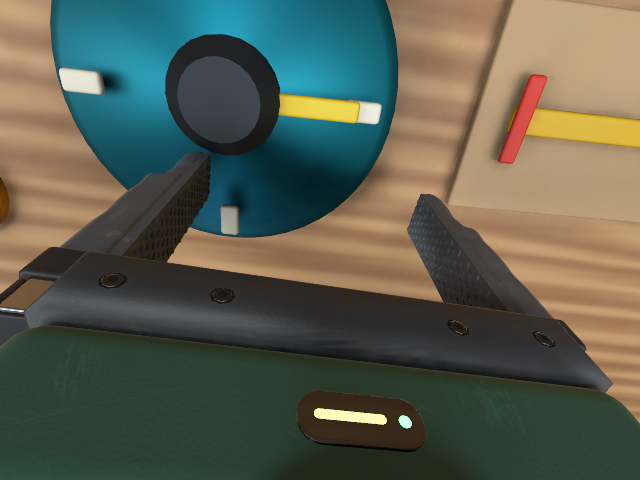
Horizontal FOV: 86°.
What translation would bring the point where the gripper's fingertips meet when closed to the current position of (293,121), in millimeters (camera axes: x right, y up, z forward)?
(-11, 36, -11)

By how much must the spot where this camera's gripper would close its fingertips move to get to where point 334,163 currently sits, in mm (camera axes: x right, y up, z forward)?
(10, 18, 4)

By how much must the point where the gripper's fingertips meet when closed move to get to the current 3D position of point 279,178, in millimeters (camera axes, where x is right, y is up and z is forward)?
(-20, 10, 6)

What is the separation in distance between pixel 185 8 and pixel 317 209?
114 mm

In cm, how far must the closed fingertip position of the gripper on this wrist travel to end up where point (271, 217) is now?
3.5

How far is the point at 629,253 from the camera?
0.268 metres

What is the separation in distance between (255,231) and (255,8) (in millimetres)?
114

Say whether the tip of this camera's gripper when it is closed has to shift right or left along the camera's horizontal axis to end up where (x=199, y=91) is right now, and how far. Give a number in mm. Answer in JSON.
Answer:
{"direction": "left", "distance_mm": 50}

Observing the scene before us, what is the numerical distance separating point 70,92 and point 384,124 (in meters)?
0.158

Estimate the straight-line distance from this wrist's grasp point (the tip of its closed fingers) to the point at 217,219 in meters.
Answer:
0.063

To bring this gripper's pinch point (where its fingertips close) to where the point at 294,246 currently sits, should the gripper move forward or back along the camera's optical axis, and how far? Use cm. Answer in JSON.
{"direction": "forward", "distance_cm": 7.3}

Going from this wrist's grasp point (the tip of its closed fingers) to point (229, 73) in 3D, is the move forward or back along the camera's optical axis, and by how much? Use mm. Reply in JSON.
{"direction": "back", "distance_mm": 39}

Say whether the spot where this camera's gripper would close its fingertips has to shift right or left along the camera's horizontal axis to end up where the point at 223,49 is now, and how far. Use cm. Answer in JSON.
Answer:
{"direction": "left", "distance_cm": 3.8}

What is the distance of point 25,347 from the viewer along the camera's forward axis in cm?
4.9

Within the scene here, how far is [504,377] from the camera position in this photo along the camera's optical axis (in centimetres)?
6.7

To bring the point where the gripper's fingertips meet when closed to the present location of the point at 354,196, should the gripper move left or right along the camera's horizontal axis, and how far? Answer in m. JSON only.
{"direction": "right", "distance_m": 0.026}

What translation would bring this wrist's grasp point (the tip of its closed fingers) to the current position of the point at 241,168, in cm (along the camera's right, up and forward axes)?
(-4.0, 1.4, 0.1)

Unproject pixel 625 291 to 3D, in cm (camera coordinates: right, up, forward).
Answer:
(25.6, -4.3, 28.7)

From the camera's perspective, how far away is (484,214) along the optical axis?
0.247m

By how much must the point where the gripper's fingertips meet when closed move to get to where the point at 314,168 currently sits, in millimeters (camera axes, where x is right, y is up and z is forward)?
(-1, 15, 4)
